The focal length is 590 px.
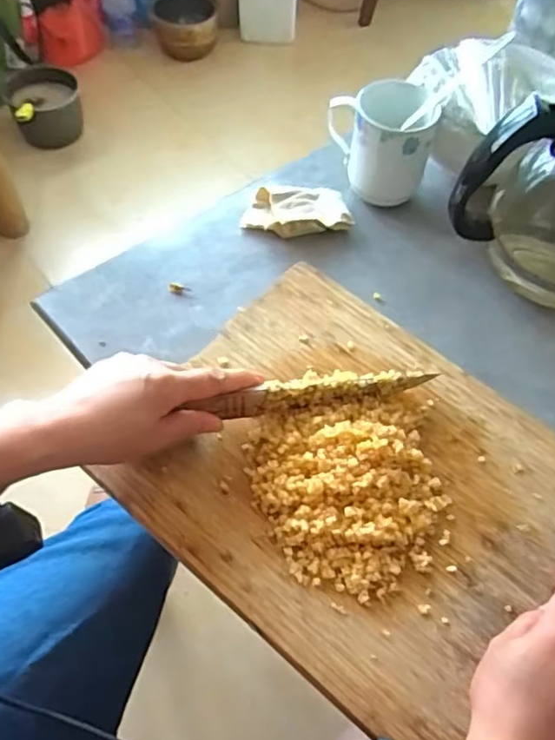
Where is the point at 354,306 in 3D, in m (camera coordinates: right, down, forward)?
(0.070, -0.051, 0.546)

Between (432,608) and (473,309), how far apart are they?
1.025 ft

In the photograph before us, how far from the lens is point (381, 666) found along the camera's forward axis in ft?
1.197

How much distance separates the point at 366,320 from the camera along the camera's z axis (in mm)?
537

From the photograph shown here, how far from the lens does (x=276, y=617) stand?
381 millimetres

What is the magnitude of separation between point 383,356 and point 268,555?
0.205m

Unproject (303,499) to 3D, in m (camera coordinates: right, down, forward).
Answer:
(0.019, 0.098, 0.418)

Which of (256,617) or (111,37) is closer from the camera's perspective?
(256,617)

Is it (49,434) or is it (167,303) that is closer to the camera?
(49,434)

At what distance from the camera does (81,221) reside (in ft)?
5.138

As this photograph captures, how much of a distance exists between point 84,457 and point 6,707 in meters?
0.214

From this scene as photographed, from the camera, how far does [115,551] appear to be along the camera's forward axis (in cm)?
54.1

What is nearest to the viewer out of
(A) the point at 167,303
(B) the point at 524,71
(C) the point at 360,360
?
(C) the point at 360,360

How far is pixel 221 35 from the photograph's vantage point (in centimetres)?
193.2

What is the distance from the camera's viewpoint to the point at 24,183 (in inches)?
62.48

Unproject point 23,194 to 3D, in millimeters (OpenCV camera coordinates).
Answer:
(-627, -409, 1573)

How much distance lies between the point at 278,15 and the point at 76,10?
571 mm

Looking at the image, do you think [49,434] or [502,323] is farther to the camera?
[502,323]

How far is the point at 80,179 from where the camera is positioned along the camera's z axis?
1604 mm

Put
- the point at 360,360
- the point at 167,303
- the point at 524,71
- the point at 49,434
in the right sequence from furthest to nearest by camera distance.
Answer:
1. the point at 524,71
2. the point at 167,303
3. the point at 360,360
4. the point at 49,434

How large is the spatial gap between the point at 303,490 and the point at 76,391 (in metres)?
0.171

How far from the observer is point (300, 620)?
1.249 feet

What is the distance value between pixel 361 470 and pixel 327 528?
5.1 centimetres
